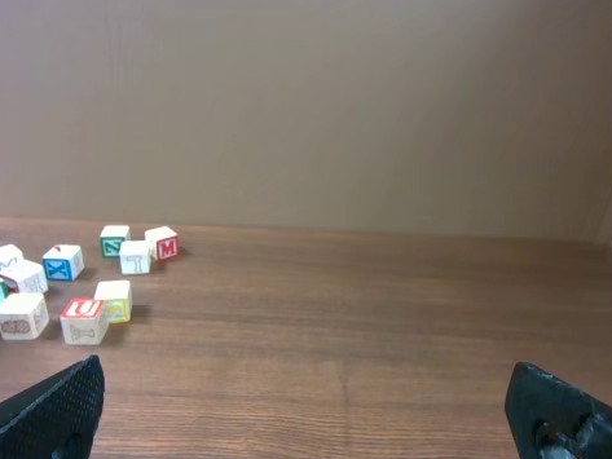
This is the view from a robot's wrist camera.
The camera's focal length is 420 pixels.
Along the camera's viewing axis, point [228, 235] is 0.608 m out.
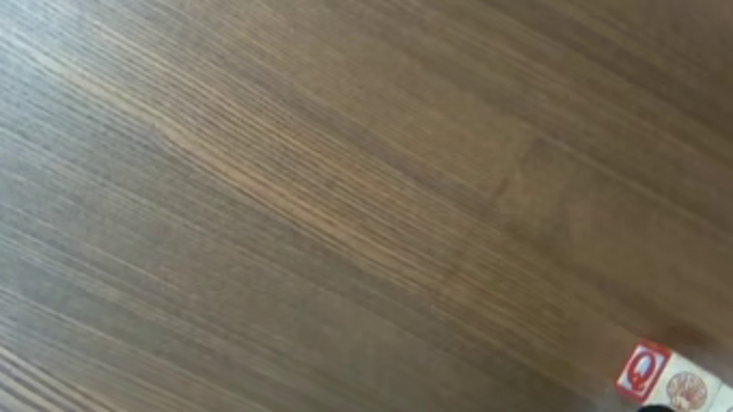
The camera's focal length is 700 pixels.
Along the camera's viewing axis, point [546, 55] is 0.362 m out.
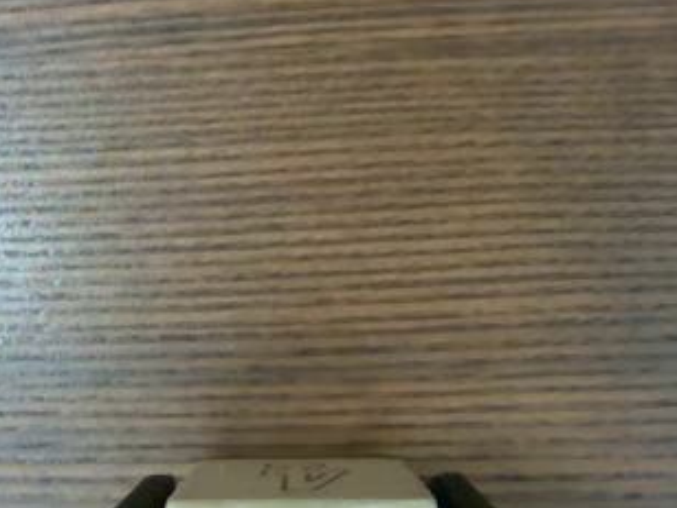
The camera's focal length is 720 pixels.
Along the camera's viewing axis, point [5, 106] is 0.106 m out.
